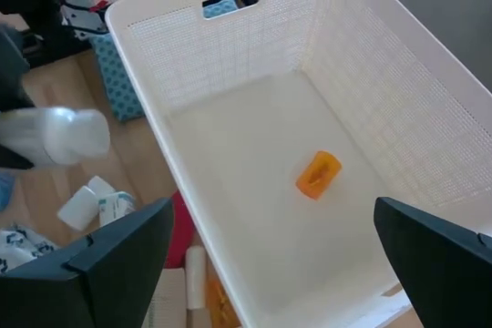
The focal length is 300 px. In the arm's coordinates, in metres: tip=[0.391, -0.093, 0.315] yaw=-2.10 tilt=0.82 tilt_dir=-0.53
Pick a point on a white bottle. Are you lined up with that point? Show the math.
White bottle: pixel (58, 136)
Spot straight below the gripper: (261, 284)
Error right in the picture ≈ -0.201 m
Error up in the picture ≈ 0.119 m
Picture right, in the arm's axes = (cos(yaw), sin(yaw)) = (cos(-2.10), sin(-2.10)) = (-0.505, -0.863)
Picture up, in the arm's axes = (-sin(yaw), cos(yaw)) = (0.863, -0.505)
Move = error right × picture right + error up × picture up = -0.201 × (-0.505, -0.863) + 0.119 × (0.863, -0.505) = (0.204, 0.113) m
Target = tip + move = (0.391, -0.093) + (0.204, 0.113) = (0.595, 0.020) m
Length of the move = √(0.204² + 0.113²) = 0.233 m
Lined up (within 0.02 m)? 0.233 ≥ 0.02, so no
